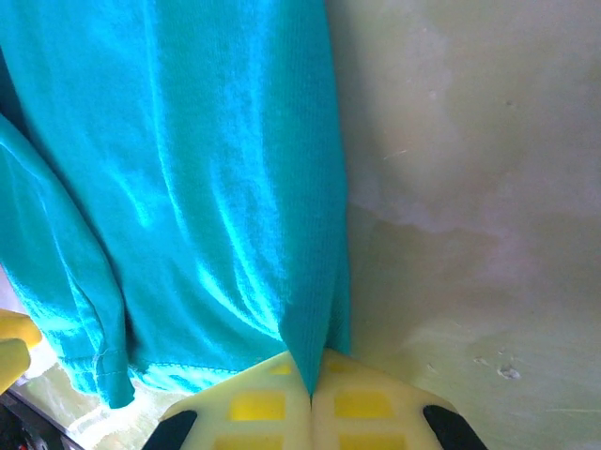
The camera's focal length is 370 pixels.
camera to the spot at pixel <409, 274> distance pls
Give it in centimeters. No need to be exact. Return JSON. -> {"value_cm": 8}
Need depth of the spot at pixel <484, 383> from the camera. Give it in centimeters. No need to be exact. Return JSON. -> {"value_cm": 8}
Tell me which of the spot at pixel <442, 421> and the spot at pixel <181, 37> is more distant from the lens. Return JSON. -> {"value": "spot at pixel <181, 37>"}
